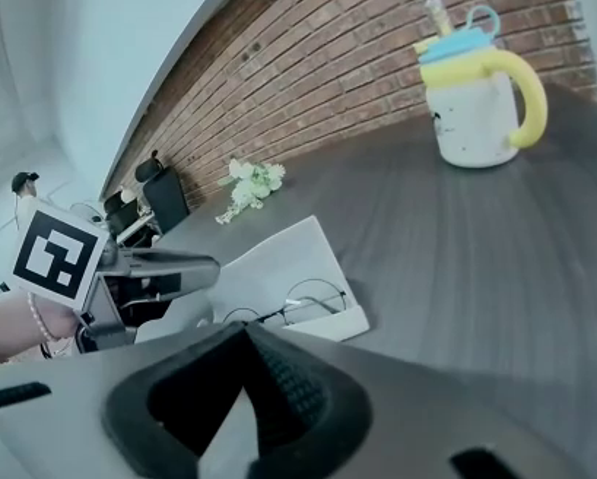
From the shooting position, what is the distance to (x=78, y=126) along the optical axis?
58.48 inches

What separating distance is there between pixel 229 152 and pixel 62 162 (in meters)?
4.161

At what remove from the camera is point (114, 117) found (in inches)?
43.84

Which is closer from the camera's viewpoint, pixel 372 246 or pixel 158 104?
pixel 372 246

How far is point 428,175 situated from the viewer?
11.84 inches

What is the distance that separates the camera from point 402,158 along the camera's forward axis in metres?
0.379

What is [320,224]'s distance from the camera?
33.1cm

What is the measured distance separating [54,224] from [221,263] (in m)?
0.276

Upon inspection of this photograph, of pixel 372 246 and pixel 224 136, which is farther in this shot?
pixel 224 136

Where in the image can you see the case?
(285, 265)

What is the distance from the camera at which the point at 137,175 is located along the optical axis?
134.0 centimetres

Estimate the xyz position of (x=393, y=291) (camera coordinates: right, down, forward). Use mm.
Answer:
(82, 44, 190)

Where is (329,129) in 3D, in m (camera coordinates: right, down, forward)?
(0.130, -0.413, 0.792)

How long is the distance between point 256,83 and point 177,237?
69.5 cm

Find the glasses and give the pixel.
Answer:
(291,307)

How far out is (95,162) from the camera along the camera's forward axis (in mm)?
1860

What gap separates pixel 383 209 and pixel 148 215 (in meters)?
2.134

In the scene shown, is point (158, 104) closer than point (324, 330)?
No

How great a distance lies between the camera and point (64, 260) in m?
0.098
